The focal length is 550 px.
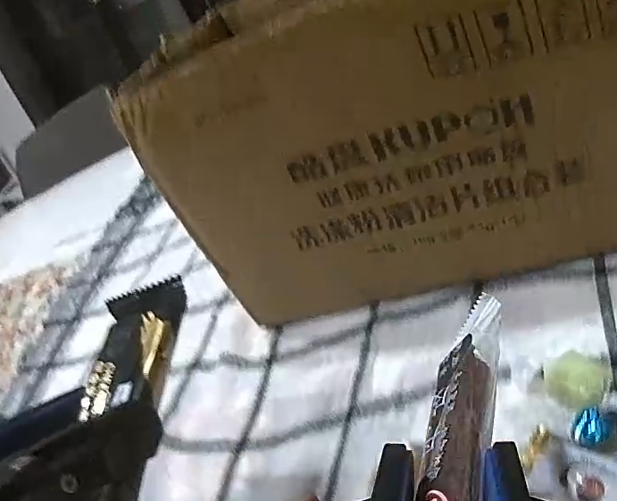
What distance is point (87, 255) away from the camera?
0.58 meters

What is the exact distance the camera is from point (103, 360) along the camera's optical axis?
0.19 m

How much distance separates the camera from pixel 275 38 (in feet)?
0.64

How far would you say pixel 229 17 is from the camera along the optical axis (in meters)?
0.34

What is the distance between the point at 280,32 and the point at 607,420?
0.18m

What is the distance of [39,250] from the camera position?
2.406 ft

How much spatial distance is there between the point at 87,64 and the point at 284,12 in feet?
6.09

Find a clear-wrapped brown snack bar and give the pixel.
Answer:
[462,411]

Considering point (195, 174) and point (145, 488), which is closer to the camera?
point (195, 174)

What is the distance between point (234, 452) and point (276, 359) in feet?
0.19

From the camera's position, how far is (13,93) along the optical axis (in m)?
1.90

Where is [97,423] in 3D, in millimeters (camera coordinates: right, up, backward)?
(-62, -46, -144)

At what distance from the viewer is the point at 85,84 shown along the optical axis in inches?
77.01

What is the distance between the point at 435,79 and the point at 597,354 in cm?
12.7

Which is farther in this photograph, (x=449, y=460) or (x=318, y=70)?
(x=318, y=70)

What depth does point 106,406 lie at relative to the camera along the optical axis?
170 mm

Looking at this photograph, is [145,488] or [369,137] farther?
[145,488]

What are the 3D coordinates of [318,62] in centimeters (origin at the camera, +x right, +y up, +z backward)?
(0.1, 7.0, -19.9)
